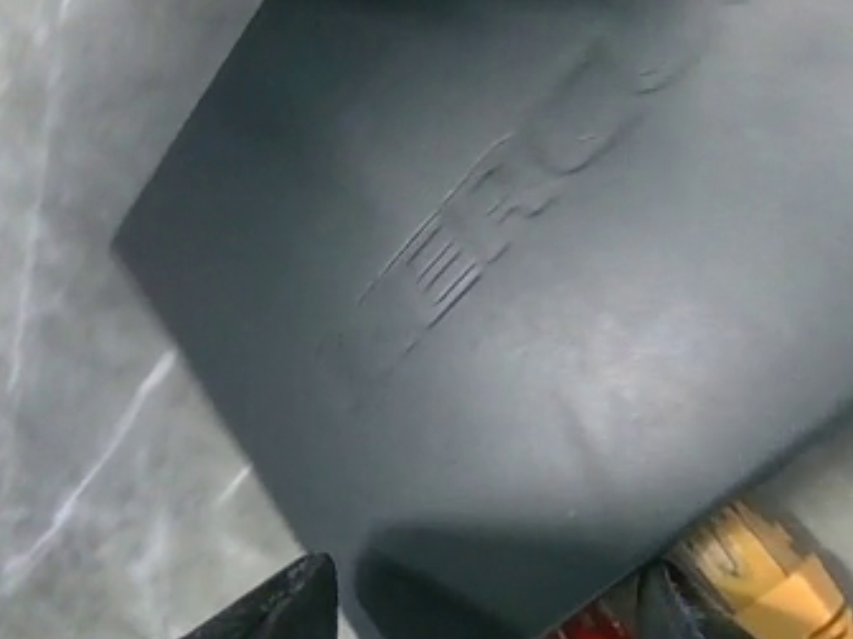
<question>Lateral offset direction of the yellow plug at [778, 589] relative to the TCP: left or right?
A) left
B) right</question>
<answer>B)</answer>
